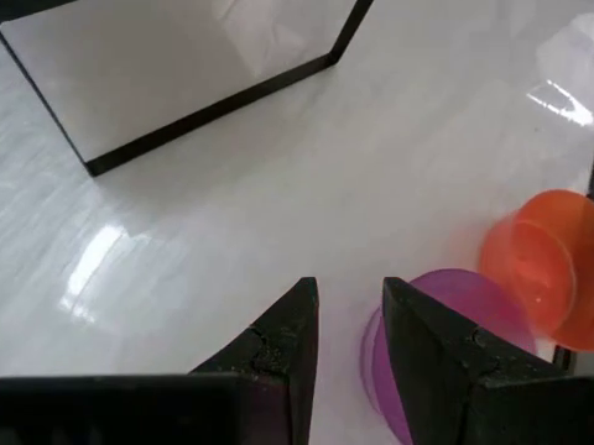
* **camera range to the surface at x=307, y=178:** 29.9 centimeters
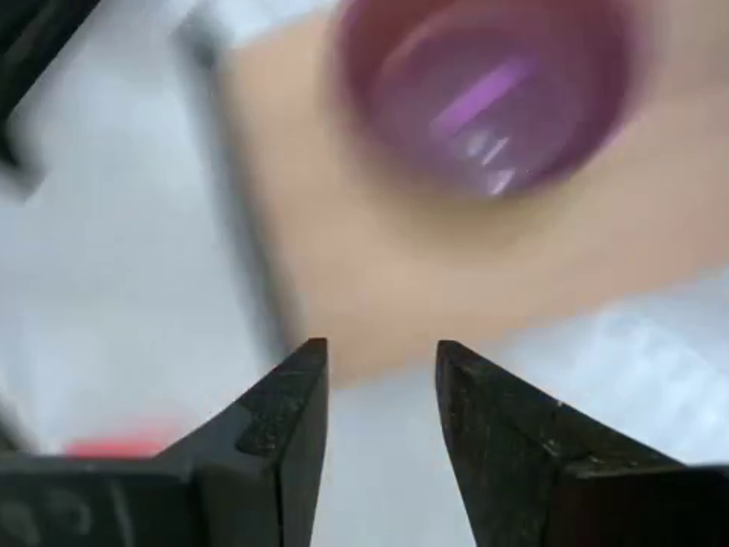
* **camera range to the surface at x=222, y=333:** 41.6 centimeters
